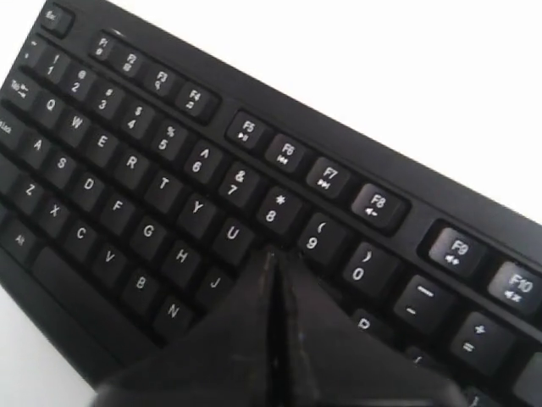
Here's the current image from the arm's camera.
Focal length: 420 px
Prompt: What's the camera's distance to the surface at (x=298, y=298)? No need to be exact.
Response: 87 mm.

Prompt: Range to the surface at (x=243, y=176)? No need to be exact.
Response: 162 mm.

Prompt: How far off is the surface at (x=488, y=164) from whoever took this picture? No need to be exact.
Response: 152 mm.

